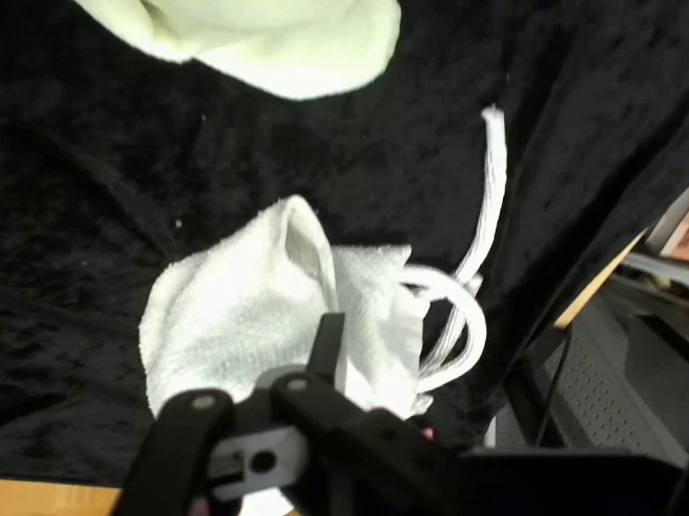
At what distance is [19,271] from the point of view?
0.367 m

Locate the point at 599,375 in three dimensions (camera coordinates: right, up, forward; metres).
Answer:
(0.555, -0.256, 1.100)

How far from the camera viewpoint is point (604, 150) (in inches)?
13.63

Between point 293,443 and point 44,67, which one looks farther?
point 44,67

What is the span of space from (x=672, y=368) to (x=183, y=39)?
234 millimetres

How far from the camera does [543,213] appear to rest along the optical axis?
14.78 inches

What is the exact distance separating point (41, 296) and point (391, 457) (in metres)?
0.366

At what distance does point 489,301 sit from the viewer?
421 mm

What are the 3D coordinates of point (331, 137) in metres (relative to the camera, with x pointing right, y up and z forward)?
(-0.008, 0.074, 0.326)

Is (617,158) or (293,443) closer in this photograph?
(293,443)

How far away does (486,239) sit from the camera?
37.2 cm

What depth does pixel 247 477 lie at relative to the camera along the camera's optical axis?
114mm

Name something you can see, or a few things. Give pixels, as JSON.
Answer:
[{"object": "white cloth", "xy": [238, 308]}]

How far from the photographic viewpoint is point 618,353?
1078 mm

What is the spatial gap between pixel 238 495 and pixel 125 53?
0.832 feet

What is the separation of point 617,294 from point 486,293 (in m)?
1.090

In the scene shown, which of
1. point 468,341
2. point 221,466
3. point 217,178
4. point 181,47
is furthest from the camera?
point 468,341

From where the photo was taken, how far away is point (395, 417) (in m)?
0.096
